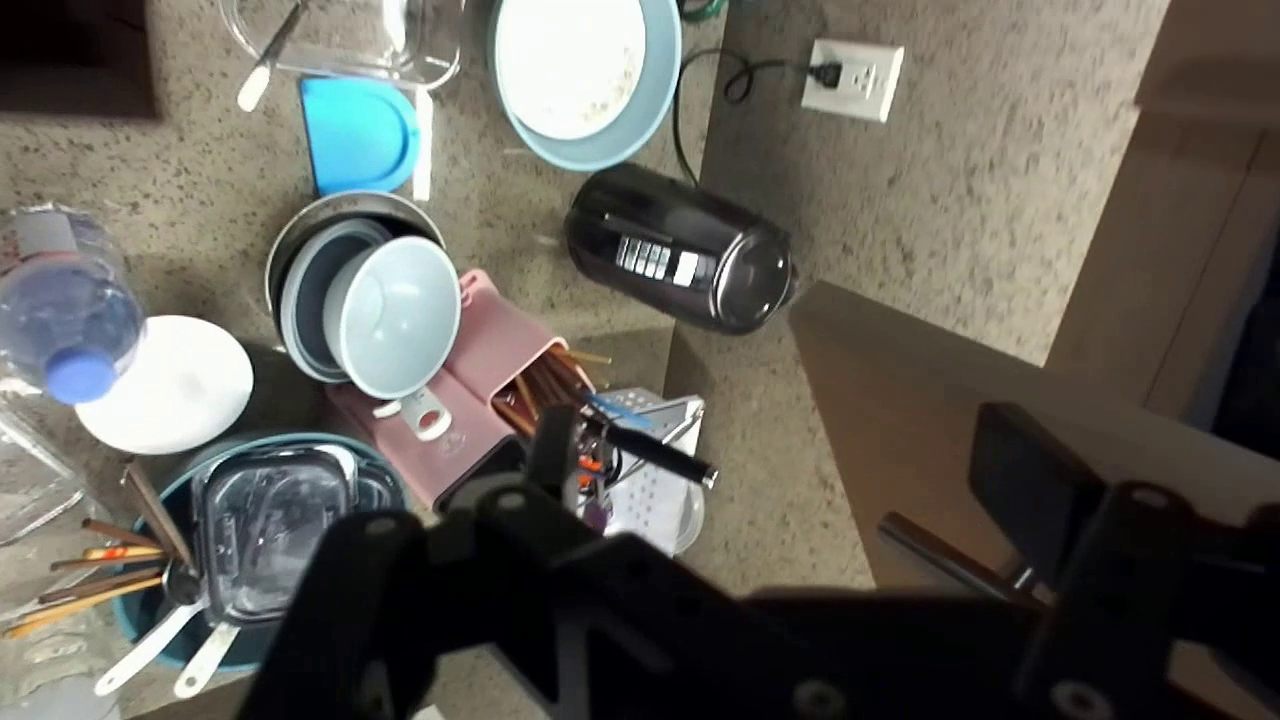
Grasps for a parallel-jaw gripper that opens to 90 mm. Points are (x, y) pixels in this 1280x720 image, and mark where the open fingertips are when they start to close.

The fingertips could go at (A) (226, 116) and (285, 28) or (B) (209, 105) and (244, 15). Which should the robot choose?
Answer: A

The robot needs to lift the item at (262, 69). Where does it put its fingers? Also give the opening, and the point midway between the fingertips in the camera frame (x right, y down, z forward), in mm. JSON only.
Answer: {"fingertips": [[235, 57], [274, 85]], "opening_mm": 32, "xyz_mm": [-307, -229, 578]}

